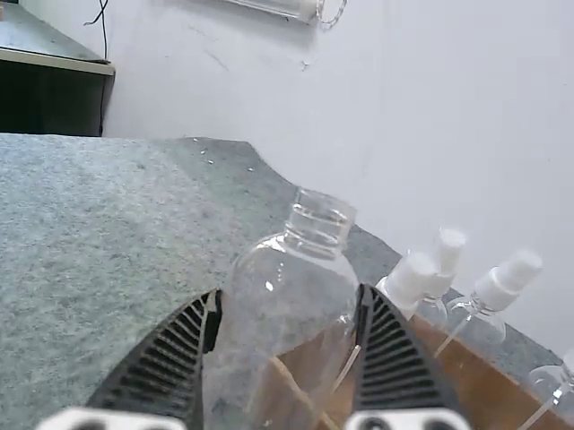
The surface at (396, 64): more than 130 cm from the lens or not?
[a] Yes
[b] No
b
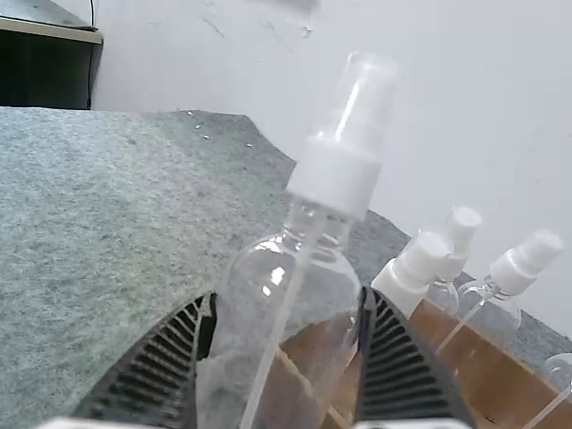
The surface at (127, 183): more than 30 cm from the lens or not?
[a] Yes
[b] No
a
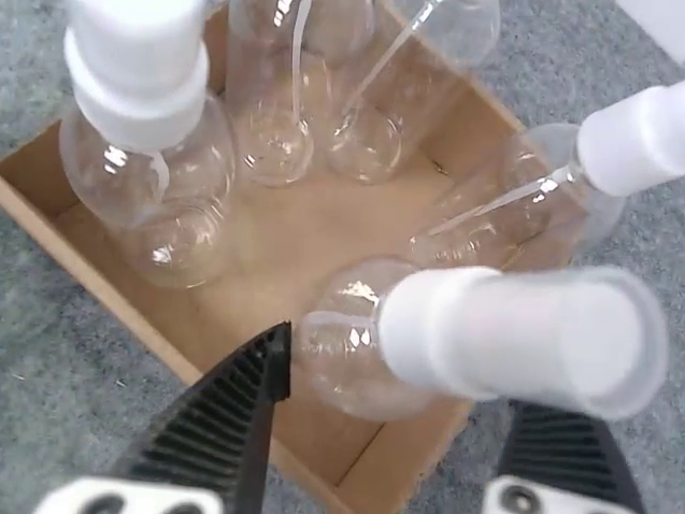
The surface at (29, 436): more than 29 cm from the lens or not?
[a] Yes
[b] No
b
